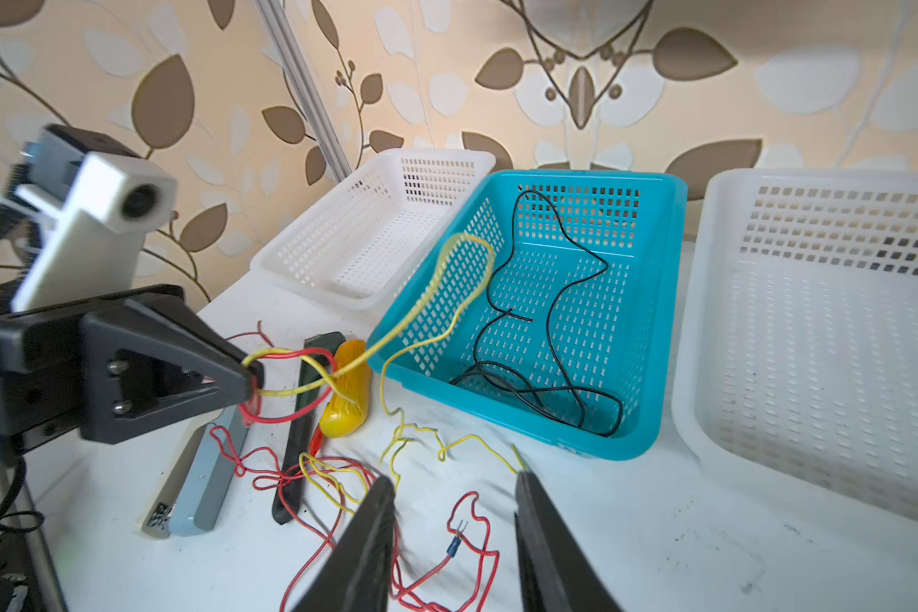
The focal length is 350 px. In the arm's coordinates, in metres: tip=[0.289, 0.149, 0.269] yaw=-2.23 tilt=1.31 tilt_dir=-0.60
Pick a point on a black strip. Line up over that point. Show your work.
Black strip: pixel (303, 423)
Going straight down, the gripper lands: below the picture
Offset right in the picture ≈ -0.231 m
Offset up in the picture ≈ 0.179 m
Picture right, in the arm's axes = (cos(yaw), sin(yaw)) = (cos(-2.23), sin(-2.23)) = (-0.612, -0.790)
Picture up, in the arm's axes = (-sin(yaw), cos(yaw)) = (0.790, -0.612)
Move = offset right × picture right + offset up × picture up = -0.231 × (-0.612, -0.790) + 0.179 × (0.790, -0.612) = (0.283, 0.073) m
Target = tip + move = (0.289, 0.149) + (0.283, 0.073) = (0.572, 0.222) m
Distance to move = √(0.283² + 0.073²) = 0.292 m
Lined up before the move (within 0.02 m)? 0.292 ≥ 0.02, so no
